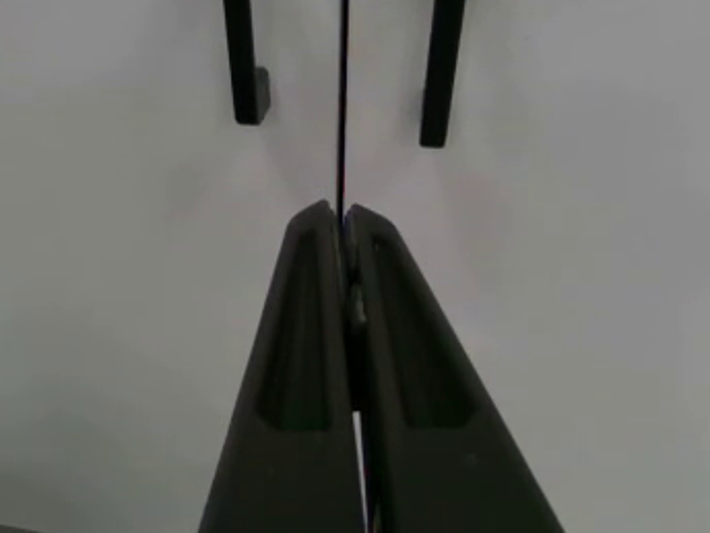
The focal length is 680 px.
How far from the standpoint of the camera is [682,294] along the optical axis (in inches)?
13.96

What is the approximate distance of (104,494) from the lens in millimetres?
569

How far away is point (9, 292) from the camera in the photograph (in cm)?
40.5

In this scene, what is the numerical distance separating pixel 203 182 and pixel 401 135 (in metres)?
0.102

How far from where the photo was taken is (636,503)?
48.3 cm

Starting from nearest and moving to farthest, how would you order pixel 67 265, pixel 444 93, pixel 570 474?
pixel 444 93, pixel 67 265, pixel 570 474

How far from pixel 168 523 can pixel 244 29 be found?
0.480 m

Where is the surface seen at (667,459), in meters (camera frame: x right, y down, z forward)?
(0.196, 0.122, 0.446)

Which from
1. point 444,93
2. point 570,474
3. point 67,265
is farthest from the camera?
point 570,474

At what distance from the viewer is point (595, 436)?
438 millimetres

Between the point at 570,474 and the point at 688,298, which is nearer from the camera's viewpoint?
the point at 688,298

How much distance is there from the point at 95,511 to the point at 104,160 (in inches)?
15.60

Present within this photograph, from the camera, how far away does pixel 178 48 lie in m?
0.283

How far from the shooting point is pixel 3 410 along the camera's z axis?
1.636 feet

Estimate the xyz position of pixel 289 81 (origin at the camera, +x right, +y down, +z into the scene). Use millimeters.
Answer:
(-29, -81, 292)

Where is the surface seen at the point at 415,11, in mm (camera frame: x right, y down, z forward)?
(24, -102, 267)

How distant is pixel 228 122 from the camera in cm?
30.7

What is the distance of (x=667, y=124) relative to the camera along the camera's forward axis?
293mm

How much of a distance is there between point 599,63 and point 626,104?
0.023 m

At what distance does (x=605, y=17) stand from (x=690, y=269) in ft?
0.468

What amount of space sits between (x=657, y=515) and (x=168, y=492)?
36.9 centimetres

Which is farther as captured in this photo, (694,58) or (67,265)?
(67,265)
